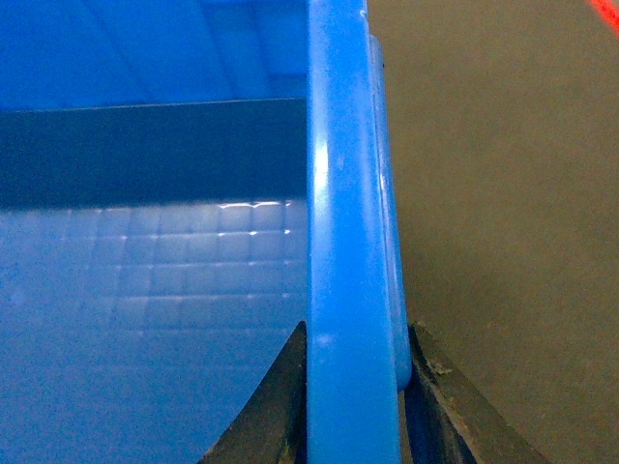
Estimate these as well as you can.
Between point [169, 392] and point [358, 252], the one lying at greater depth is point [169, 392].
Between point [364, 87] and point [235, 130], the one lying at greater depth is point [235, 130].
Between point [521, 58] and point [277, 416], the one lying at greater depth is point [521, 58].
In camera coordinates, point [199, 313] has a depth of 9.5 in.
